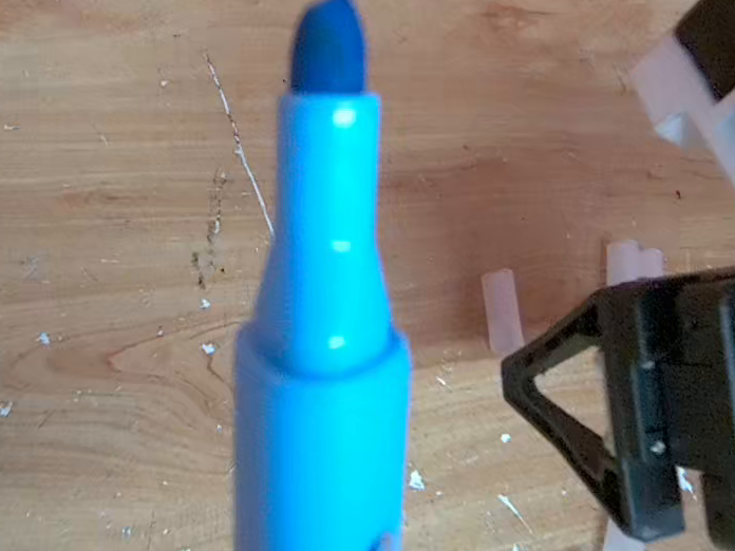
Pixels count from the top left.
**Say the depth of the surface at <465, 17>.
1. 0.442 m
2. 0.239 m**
1

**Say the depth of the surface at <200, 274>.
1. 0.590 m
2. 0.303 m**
2

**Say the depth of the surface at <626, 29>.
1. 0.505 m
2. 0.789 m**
1

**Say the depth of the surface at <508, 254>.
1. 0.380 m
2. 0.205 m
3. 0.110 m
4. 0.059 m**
1

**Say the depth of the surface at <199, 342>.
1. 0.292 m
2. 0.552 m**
1

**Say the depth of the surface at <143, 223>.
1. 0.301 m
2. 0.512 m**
1

